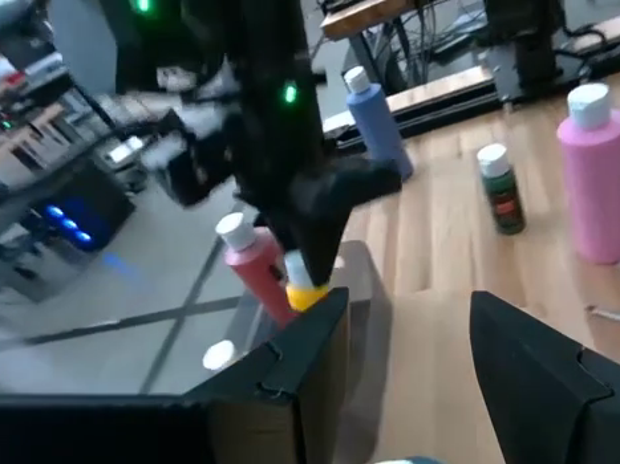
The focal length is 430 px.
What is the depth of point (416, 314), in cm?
44.3
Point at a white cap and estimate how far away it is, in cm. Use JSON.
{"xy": [590, 101], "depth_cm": 30.6}
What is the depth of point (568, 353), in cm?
7.2
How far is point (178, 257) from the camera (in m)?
2.561
